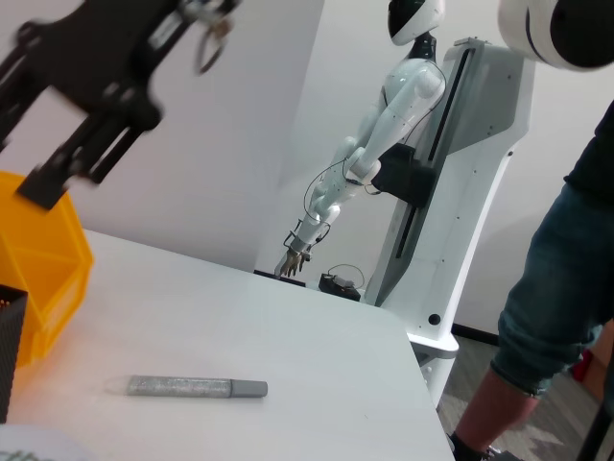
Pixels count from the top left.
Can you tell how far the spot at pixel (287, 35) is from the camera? approximately 750 mm
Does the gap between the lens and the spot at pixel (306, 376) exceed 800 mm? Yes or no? no
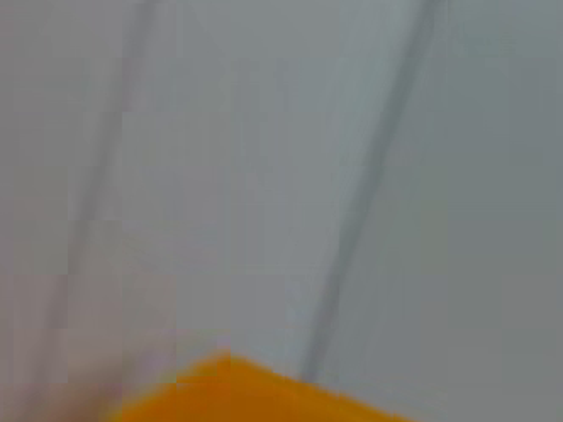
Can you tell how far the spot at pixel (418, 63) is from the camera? approximately 851 mm
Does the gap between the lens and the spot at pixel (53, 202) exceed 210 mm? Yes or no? yes
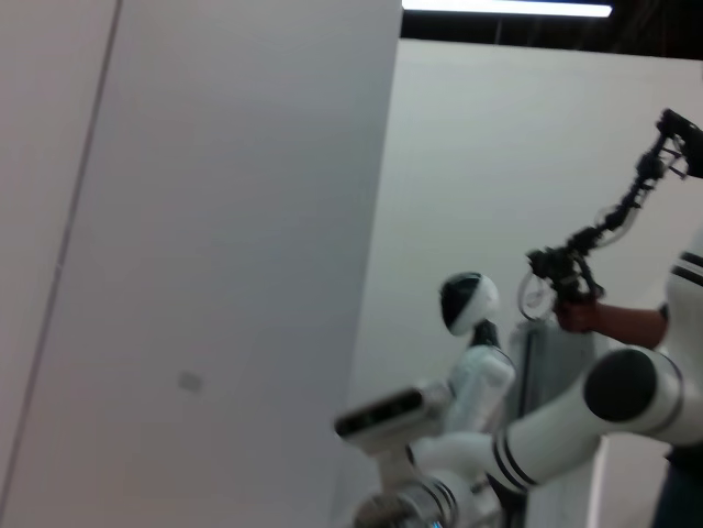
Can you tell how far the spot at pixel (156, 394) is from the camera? approximately 869 mm
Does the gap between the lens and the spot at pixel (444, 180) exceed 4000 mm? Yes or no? no
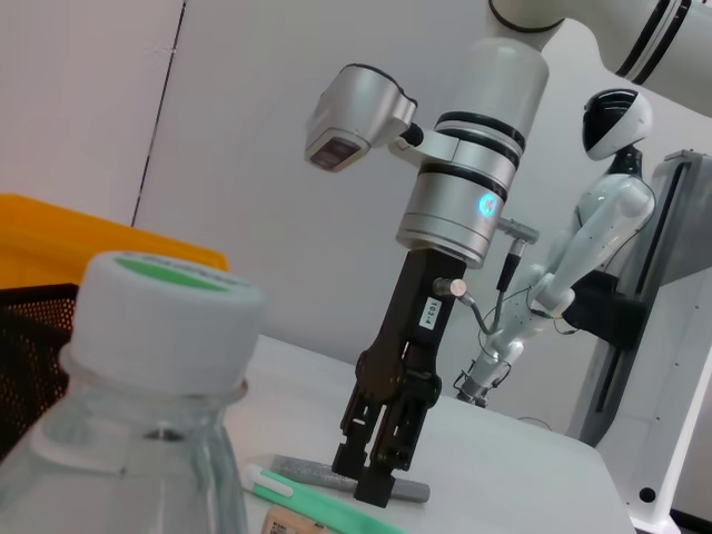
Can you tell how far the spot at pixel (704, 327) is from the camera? approximately 1813 mm
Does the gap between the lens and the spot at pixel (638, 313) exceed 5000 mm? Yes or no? no
